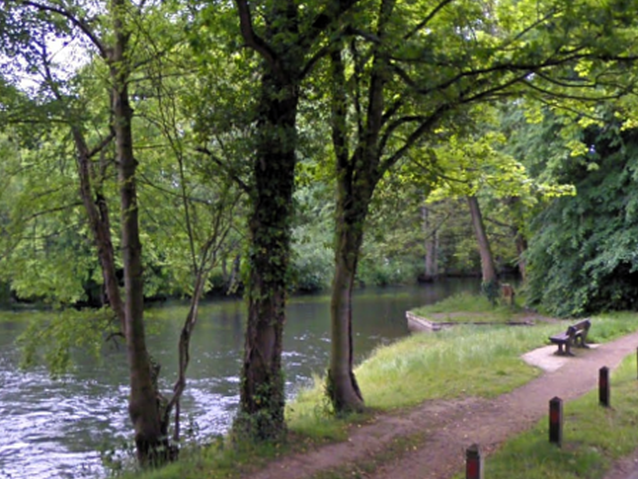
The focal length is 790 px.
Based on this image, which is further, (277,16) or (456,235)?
(456,235)

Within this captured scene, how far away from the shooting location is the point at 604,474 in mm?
8090

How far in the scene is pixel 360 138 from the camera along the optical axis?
34.3 feet

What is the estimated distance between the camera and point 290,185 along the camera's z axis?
915 cm

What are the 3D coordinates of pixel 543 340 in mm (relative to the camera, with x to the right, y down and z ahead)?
(5441, 2418, 18329)

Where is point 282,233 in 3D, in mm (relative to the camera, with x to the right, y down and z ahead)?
(-363, -73, 9133)

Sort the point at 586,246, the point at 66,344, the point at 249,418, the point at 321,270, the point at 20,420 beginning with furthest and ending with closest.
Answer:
1. the point at 321,270
2. the point at 586,246
3. the point at 20,420
4. the point at 66,344
5. the point at 249,418

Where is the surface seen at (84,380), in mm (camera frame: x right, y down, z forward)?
(-5213, 3205, 19217)

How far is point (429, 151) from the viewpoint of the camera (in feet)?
39.4

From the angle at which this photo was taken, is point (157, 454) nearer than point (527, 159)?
Yes

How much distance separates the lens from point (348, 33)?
777 centimetres

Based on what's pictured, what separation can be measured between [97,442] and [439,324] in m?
15.2

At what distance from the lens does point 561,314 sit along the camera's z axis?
25.8 metres

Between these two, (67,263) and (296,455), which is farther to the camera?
(67,263)

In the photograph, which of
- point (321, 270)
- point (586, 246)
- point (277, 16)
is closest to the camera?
point (277, 16)

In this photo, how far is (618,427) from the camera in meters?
9.37

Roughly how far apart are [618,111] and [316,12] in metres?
6.02

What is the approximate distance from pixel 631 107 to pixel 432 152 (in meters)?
3.11

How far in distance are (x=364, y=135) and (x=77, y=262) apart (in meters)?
4.74

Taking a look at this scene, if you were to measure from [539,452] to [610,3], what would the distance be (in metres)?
4.80

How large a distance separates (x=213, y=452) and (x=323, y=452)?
3.97 feet

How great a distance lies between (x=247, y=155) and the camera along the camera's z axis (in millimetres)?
8745

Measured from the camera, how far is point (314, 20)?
7490mm
